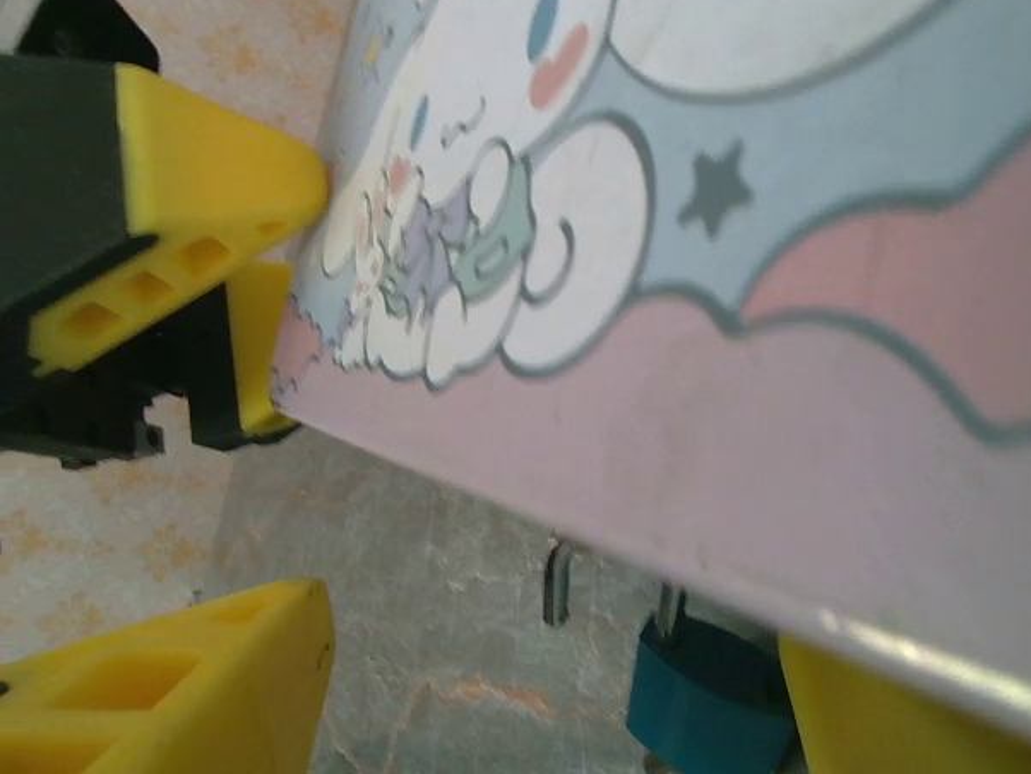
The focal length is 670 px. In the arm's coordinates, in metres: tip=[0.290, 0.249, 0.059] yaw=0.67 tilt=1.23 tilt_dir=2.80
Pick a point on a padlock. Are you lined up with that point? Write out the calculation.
Padlock: at (704, 708)
Spot straight below the gripper: (743, 623)
Error right in the image ≈ -0.001 m
Error up in the image ≈ -0.013 m
Image right, in the arm's axes = (cos(yaw), sin(yaw)) = (cos(0.67), sin(0.67)) = (0.784, 0.621)
Image up, in the arm's axes = (-sin(yaw), cos(yaw)) = (-0.621, 0.784)
Move = error right × image right + error up × image up = -0.001 × (0.784, 0.621) + (-0.013) × (-0.621, 0.784) = (0.007, -0.011) m
New position = tip + move = (0.290, 0.249) + (0.007, -0.011) = (0.297, 0.238) m
Length of the move = √(0.007² + (-0.011)²) = 0.013 m
Lined up (within 0.02 m)? 0.013 < 0.02, so yes
